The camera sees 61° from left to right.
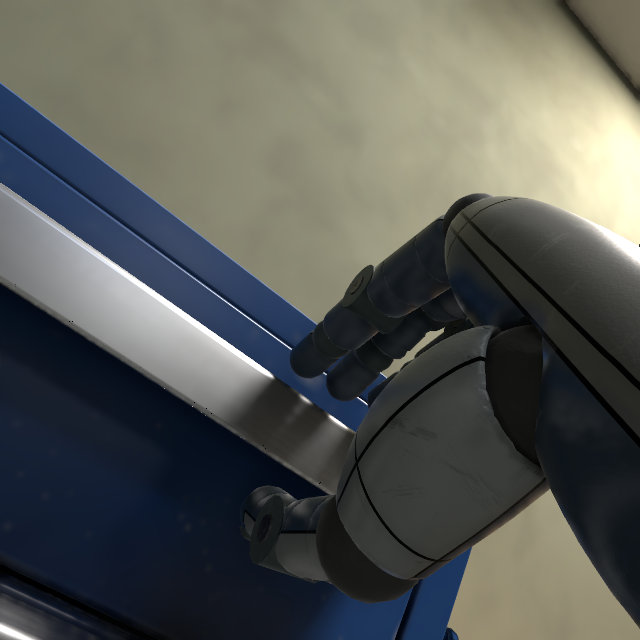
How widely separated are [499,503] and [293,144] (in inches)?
31.80

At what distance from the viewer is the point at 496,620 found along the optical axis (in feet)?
2.741

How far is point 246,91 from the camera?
31.77 inches

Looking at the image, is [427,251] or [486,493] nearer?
[486,493]

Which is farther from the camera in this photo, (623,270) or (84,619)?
(84,619)

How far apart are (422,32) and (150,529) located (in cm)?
108.6

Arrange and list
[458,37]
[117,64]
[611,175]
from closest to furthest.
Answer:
[117,64] < [458,37] < [611,175]

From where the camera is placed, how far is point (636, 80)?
1391 millimetres

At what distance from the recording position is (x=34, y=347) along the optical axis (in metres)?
0.178

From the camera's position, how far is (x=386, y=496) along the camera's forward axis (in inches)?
3.51

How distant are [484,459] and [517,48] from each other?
4.356 feet

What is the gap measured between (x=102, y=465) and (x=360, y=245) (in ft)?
2.321

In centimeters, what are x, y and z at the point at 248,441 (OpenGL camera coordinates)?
(-2.3, -3.9, -17.3)

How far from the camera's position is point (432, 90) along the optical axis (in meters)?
1.015

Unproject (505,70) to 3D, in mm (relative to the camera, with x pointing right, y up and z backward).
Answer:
(394, 530, -1143)

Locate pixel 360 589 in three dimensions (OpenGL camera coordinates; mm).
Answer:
(7, -50, -99)

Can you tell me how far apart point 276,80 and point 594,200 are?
0.785m

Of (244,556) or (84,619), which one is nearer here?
(84,619)

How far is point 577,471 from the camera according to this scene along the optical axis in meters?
0.065

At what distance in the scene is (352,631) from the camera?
21.2 cm

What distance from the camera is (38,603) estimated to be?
16.5cm

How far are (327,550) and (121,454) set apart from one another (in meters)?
0.108

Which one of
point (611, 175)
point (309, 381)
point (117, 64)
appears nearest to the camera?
point (309, 381)
